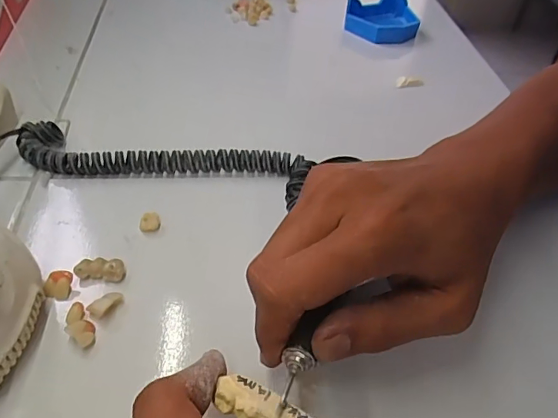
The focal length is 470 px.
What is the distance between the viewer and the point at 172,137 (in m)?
0.678

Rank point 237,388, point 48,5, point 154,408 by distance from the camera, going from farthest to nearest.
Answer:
point 48,5
point 237,388
point 154,408

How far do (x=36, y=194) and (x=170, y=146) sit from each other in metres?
0.378

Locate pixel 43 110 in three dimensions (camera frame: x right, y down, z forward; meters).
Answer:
(-0.187, -0.078, 0.376)

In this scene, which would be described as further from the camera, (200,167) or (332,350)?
(200,167)

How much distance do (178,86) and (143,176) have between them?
1.128 ft

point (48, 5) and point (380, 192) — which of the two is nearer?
point (380, 192)

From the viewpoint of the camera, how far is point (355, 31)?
502 millimetres

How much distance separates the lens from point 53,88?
15.52 inches

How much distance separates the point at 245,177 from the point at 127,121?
380mm

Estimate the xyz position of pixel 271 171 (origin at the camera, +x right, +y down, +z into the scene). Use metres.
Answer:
(-0.005, -0.027, 0.340)

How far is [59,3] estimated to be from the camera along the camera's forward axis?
1.689 feet

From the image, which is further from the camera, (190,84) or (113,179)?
(190,84)

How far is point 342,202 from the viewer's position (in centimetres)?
20.4

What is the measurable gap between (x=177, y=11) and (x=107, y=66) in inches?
4.61

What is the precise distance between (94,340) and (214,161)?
146 millimetres

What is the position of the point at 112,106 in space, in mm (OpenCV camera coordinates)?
(-226, -139, 643)

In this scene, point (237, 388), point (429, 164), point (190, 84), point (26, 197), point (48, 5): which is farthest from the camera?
point (190, 84)

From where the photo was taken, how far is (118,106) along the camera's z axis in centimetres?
64.5

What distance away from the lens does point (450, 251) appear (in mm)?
201

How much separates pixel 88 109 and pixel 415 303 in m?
0.563

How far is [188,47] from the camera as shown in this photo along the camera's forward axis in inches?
24.02

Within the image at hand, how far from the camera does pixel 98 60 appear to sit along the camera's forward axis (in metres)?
0.608
